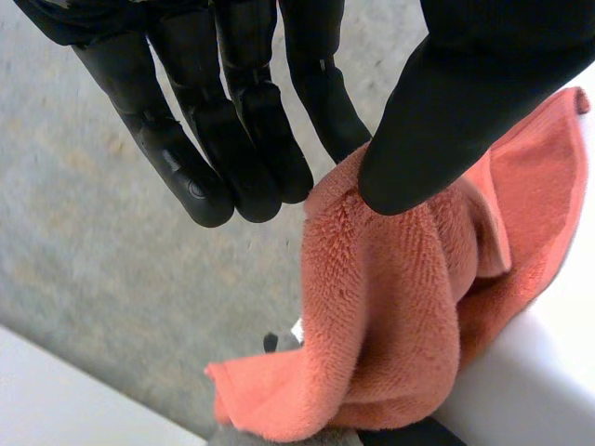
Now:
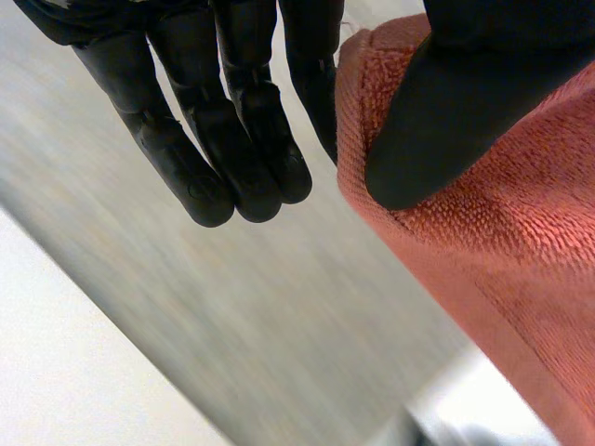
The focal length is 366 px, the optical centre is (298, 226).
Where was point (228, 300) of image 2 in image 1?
[77, 254]
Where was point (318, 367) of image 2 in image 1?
[181, 298]
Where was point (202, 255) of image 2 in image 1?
[37, 215]
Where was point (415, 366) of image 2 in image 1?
[269, 280]
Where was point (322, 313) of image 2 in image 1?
[174, 249]
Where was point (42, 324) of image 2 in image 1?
out of view
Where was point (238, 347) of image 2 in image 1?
[98, 295]
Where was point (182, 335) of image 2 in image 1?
[37, 296]
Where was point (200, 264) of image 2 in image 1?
[37, 224]
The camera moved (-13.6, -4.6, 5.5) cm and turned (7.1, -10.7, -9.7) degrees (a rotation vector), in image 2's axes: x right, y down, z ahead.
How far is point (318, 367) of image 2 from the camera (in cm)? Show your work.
Match in image 1: (181, 298)
Lens distortion: small
Corrected for the turn = (181, 298) rotated by (-7.1, 10.7, 9.7) degrees = (236, 327)
Parallax in x = 236 − 318 = -82 px
Pixels from centre = 236 − 298 = -62 px
Depth = (focal length × move right − pixels from centre × move ahead) ÷ parallax = (366 × (-13.6) − (-62) × 5.5) ÷ (-82) = (-4977.6 − (-341)) ÷ (-82) = -4636.6 ÷ (-82) = 56.5 cm
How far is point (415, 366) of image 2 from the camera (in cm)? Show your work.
Match in image 1: (269, 280)
Lens distortion: small
Corrected for the turn = (269, 280) rotated by (-7.1, 10.7, 9.7) degrees = (325, 327)
Parallax in x = 325 − 415 = -90 px
Pixels from centre = 325 − 298 = 27 px
Depth = (focal length × move right − pixels from centre × move ahead) ÷ parallax = (366 × (-13.6) − 27 × 5.5) ÷ (-90) = (-4977.6 − 148.5) ÷ (-90) = -5126.1 ÷ (-90) = 57.0 cm
